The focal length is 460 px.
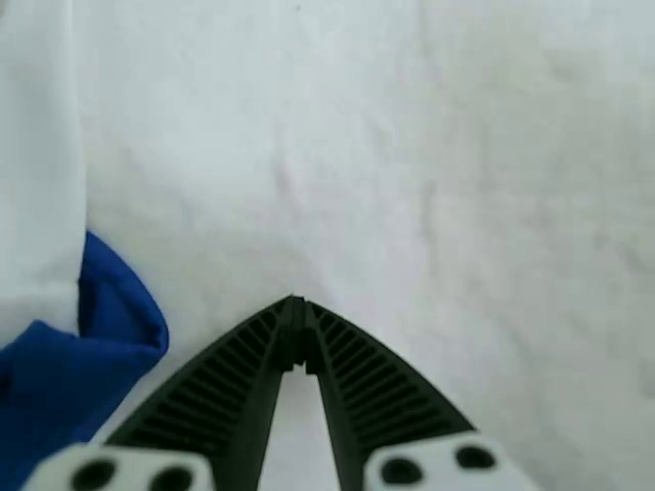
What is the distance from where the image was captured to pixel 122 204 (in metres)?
0.122

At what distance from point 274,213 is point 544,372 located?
3.32 inches

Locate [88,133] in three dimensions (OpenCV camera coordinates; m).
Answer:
(-0.062, -0.029, 0.120)

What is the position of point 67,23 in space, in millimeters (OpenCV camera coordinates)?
(-65, -55, 115)

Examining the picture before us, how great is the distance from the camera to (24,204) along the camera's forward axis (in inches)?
4.39

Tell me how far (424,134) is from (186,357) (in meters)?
0.087

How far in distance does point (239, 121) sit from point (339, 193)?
0.032 metres

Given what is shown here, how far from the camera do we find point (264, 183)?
4.75 inches

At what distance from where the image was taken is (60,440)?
113 mm

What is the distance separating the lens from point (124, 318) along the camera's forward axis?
118mm

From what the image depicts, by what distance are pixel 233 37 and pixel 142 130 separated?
0.033 m

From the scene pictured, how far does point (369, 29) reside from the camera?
115 mm

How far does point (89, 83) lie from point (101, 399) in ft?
0.262

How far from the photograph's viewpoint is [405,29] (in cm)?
11.5

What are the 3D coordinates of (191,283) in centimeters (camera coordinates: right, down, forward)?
(-3.7, 1.0, 12.4)

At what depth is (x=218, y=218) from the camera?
0.400ft

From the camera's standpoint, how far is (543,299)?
0.123 metres

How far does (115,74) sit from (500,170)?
0.101 m
